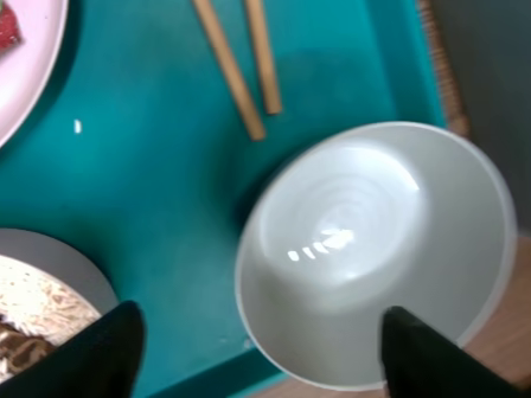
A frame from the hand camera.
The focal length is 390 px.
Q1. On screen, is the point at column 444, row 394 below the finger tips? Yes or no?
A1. Yes.

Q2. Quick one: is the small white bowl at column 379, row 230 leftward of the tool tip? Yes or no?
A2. No

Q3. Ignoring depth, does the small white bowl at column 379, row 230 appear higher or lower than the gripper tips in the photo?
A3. In the photo, the small white bowl at column 379, row 230 appears higher than the gripper tips.

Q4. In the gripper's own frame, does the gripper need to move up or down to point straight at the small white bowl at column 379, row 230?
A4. Move down.

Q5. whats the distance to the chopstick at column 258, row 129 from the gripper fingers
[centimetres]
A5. About 10.1 cm from the chopstick at column 258, row 129.

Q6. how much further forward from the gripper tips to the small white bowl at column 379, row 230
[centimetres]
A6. Close to 10.1 cm.

